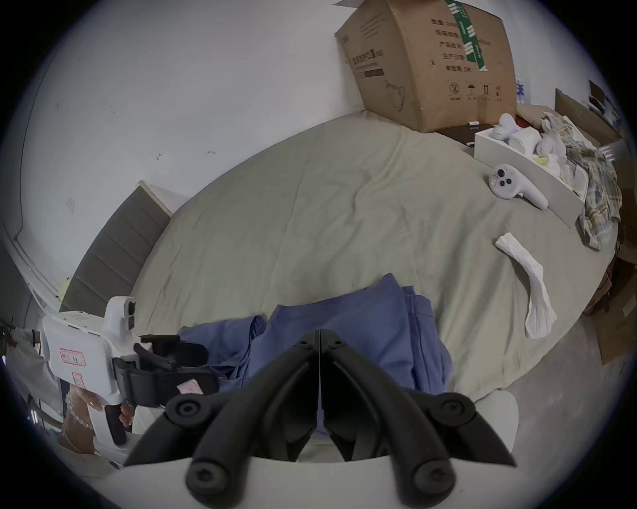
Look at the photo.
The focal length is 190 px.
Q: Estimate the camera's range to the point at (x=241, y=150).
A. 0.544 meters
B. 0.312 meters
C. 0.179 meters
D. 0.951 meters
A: D. 0.951 meters
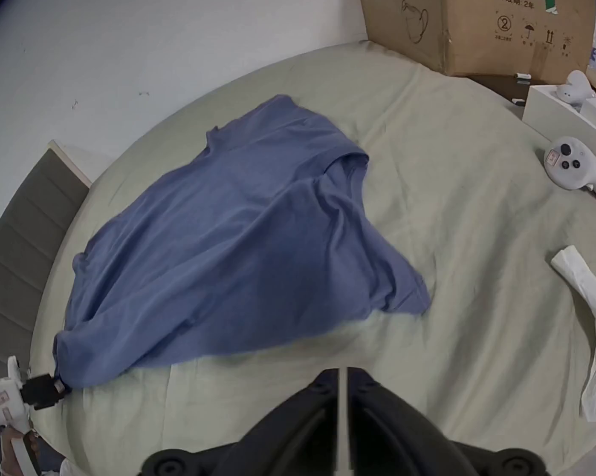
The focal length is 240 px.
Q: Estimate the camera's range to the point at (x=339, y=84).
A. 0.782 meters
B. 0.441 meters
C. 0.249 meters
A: B. 0.441 meters
